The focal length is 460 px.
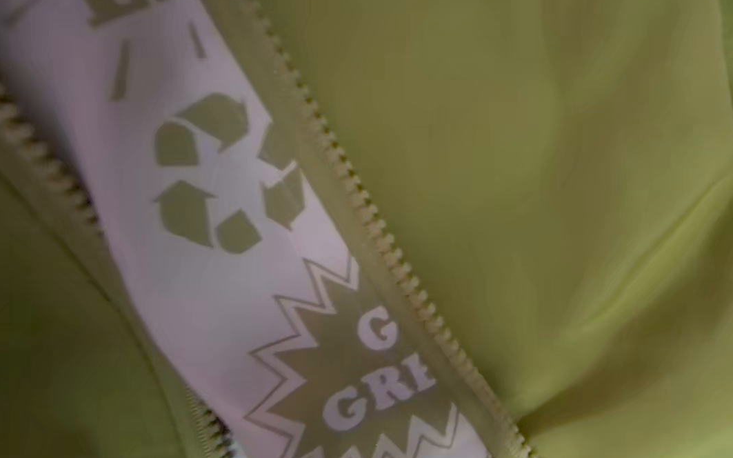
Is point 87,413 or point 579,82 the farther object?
point 87,413

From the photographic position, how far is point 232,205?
0.100m

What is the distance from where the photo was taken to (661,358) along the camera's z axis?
0.100m

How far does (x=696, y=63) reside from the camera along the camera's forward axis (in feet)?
0.287

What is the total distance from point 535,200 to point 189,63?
0.077m

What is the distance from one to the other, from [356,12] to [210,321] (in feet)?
0.223

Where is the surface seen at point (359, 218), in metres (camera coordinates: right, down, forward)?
(-0.001, -0.002, 0.102)

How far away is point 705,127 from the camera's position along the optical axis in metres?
0.090

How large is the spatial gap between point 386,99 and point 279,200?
0.032 m

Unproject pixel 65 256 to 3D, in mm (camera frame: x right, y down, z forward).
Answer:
(-61, 6, 111)

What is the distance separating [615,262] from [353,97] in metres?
0.071

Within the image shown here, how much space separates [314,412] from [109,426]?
0.201 ft

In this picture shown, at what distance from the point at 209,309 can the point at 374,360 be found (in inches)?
1.38

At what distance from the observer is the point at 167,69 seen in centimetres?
9.7

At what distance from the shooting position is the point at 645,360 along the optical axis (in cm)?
10.2

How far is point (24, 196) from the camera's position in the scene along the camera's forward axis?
0.102 meters

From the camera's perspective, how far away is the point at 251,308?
0.333 ft

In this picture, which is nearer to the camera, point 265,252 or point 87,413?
point 265,252

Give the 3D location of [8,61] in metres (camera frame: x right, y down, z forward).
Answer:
(-0.059, -0.027, 0.094)

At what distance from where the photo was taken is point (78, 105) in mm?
96
